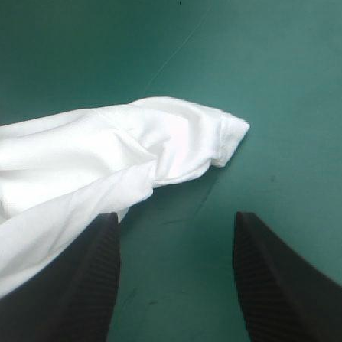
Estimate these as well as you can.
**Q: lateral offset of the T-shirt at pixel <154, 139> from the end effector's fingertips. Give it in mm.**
Left: 10 mm.

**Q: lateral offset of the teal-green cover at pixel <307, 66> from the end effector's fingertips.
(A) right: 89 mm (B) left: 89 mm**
A

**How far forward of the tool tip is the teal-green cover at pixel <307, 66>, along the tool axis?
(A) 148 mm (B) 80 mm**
A

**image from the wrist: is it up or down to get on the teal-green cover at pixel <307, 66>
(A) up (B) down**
A

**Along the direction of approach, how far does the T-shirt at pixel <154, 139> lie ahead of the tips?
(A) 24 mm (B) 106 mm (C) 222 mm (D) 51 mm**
B

